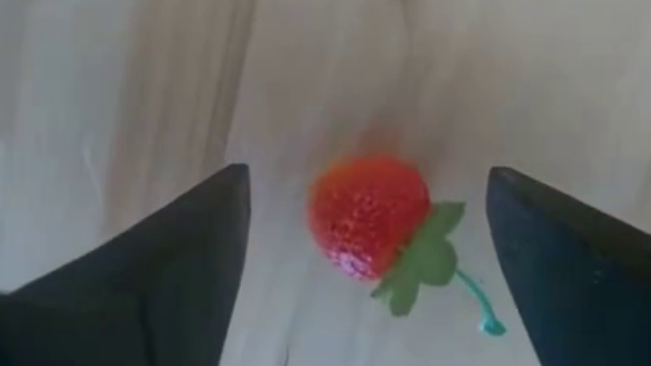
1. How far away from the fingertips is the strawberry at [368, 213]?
5 millimetres in a straight line.
